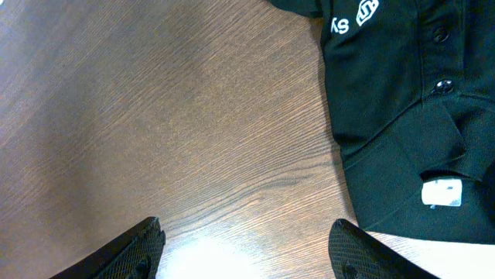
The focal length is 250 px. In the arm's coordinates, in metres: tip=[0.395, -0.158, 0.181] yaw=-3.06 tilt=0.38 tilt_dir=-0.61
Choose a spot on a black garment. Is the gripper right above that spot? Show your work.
Black garment: pixel (410, 54)
Spot straight below the gripper: (297, 139)
Gap right in the image: about 0.094 m
Gap up in the image: about 0.084 m
Image right, in the arm's axes = (cos(yaw), sin(yaw)) = (cos(-3.06), sin(-3.06)) = (-0.997, -0.082)
Image up, in the arm's axes = (-sin(yaw), cos(yaw)) = (0.082, -0.997)
Move = gap right * image right + gap up * image up = 0.094 * (-0.997, -0.082) + 0.084 * (0.082, -0.997) = (-0.087, -0.091) m
Target = tip + move = (0.395, -0.158) + (-0.087, -0.091) = (0.308, -0.249) m
Length of the move = sqrt((-0.087)^2 + (-0.091)^2) = 0.126 m
Lined up (within 0.02 m)? 0.126 >= 0.02, so no
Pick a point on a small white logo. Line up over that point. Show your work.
Small white logo: pixel (361, 18)
Spot straight below the gripper: (297, 139)
Gap right in the image: about 0.051 m
Gap up in the image: about 0.112 m
Image right, in the arm's axes = (cos(yaw), sin(yaw)) = (cos(-3.06), sin(-3.06)) = (-0.997, -0.082)
Image up, in the arm's axes = (-sin(yaw), cos(yaw)) = (0.082, -0.997)
Move = gap right * image right + gap up * image up = 0.051 * (-0.997, -0.082) + 0.112 * (0.082, -0.997) = (-0.042, -0.116) m
Target = tip + move = (0.395, -0.158) + (-0.042, -0.116) = (0.353, -0.274) m
Length of the move = sqrt((-0.042)^2 + (-0.116)^2) = 0.123 m
Lined up already (within 0.02 m)? 0.123 >= 0.02, so no
